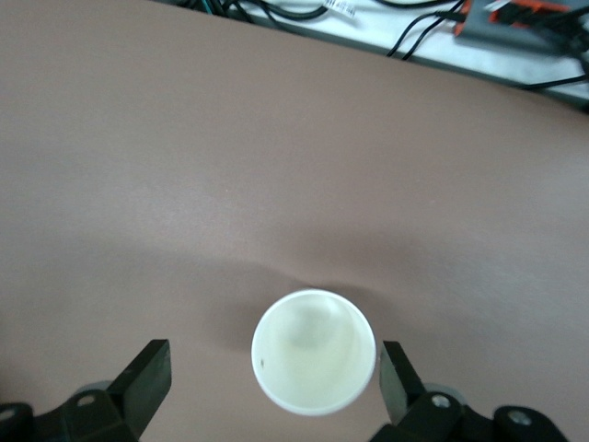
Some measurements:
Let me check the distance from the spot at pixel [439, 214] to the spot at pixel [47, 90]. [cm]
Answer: It comes to 35.9 cm.
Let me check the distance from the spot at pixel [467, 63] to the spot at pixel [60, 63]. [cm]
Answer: It comes to 36.3 cm.
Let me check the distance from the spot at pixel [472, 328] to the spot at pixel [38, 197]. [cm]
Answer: It comes to 39.3 cm.
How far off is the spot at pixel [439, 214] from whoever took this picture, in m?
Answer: About 0.307 m.
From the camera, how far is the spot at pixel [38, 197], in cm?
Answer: 30.8 cm, roughly.
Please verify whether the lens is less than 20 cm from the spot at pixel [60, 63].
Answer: Nope.
